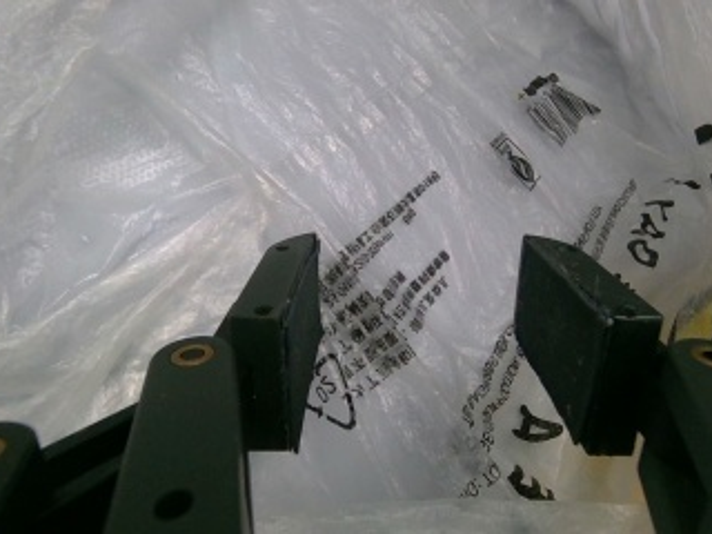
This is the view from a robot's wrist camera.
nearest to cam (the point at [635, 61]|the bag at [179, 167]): bag at [179, 167]
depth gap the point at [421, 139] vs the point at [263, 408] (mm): 83
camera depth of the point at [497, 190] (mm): 163
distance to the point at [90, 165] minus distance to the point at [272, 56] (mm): -31
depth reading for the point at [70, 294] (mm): 102
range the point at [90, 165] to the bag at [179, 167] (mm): 19
